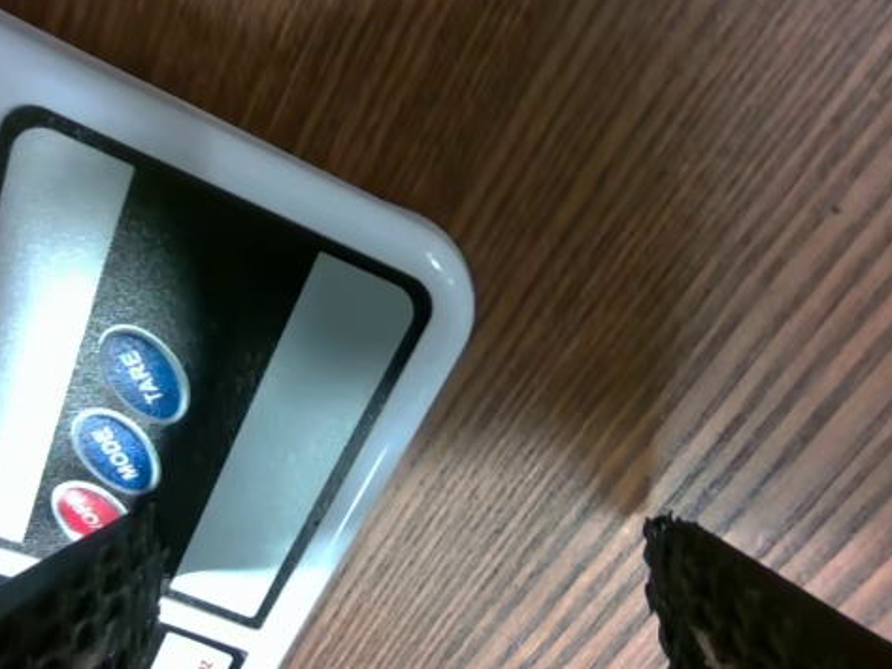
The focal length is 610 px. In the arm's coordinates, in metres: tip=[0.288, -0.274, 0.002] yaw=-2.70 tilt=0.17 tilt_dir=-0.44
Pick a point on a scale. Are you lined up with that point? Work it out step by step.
Scale: at (117, 293)
Going straight down, the gripper lands at: (422, 498)
Gap right in the picture: about -0.038 m
Gap up in the picture: about 0.041 m
Picture right, in the arm's axes = (cos(yaw), sin(yaw)) = (cos(-2.70), sin(-2.70)) = (-0.904, -0.427)
Picture up, in the arm's axes = (-sin(yaw), cos(yaw)) = (0.427, -0.904)
Move = gap right * picture right + gap up * picture up = -0.038 * (-0.904, -0.427) + 0.041 * (0.427, -0.904) = (0.052, -0.021) m
Target = tip + move = (0.288, -0.274) + (0.052, -0.021) = (0.340, -0.295) m
Length of the move = sqrt(0.052^2 + (-0.021)^2) = 0.056 m
Lined up (within 0.02 m)? 0.056 >= 0.02, so no
